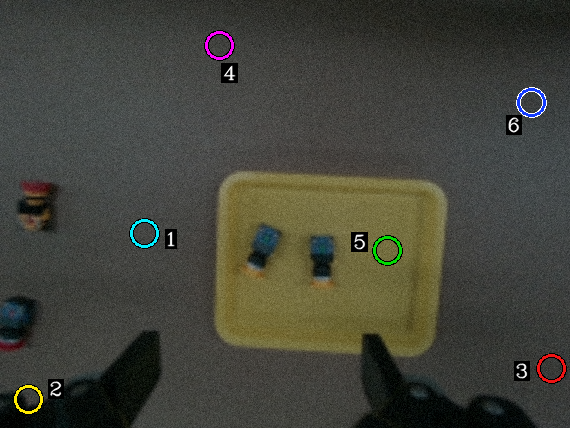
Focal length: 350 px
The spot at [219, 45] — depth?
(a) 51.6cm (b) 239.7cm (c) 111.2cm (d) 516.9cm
a
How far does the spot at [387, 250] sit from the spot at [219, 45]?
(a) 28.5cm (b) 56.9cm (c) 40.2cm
c
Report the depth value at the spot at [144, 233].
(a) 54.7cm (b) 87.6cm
a
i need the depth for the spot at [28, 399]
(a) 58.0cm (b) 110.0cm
a
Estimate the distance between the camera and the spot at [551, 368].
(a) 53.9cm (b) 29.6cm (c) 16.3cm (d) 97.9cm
a
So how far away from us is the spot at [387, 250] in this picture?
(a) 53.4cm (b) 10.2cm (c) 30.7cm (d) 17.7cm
a
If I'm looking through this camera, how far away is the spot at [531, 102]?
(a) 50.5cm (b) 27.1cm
a
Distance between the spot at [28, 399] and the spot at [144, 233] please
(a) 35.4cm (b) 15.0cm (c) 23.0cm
a
